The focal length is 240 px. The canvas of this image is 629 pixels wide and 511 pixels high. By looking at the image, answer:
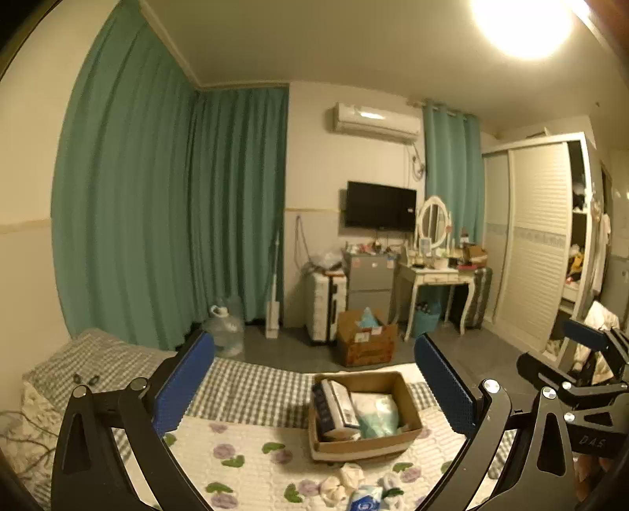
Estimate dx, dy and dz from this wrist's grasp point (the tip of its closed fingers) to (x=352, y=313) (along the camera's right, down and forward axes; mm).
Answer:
(330, 363, 1819)

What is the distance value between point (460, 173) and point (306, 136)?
67.56 inches

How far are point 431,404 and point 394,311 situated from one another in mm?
1954

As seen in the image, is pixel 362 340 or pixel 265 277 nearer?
pixel 362 340

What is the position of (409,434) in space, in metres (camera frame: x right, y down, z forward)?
(0.190, 0.332, 0.363)

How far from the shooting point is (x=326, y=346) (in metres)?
2.063

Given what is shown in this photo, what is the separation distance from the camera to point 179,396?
71mm

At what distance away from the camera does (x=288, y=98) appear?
77.92 inches

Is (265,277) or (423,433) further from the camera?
(265,277)

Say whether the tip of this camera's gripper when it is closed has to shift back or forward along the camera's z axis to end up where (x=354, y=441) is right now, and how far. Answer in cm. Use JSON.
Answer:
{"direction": "forward", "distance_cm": 22.0}

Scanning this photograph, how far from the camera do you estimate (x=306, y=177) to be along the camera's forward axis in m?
2.164

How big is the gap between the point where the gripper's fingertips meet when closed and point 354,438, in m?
0.448

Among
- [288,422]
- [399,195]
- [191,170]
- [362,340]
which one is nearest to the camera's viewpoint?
[288,422]

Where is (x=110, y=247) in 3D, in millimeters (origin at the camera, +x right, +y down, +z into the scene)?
(-1069, -93, 960)

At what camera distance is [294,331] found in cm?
231.7

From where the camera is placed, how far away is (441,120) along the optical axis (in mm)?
2071

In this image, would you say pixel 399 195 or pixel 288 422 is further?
pixel 399 195

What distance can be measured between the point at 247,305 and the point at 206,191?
3.878 feet

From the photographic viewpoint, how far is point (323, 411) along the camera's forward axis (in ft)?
1.321

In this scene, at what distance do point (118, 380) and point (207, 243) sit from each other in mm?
1829

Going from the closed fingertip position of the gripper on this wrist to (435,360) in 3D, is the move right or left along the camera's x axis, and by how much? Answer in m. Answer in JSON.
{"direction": "right", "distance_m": 0.051}

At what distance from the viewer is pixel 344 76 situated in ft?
5.897

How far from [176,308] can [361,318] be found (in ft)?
5.010

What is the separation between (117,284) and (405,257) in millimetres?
2323

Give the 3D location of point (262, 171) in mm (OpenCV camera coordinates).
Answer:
(-468, -864, 2125)

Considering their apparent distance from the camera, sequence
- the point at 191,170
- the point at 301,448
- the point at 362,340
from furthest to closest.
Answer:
the point at 191,170, the point at 362,340, the point at 301,448

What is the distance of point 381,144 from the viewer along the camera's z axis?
214.9 cm
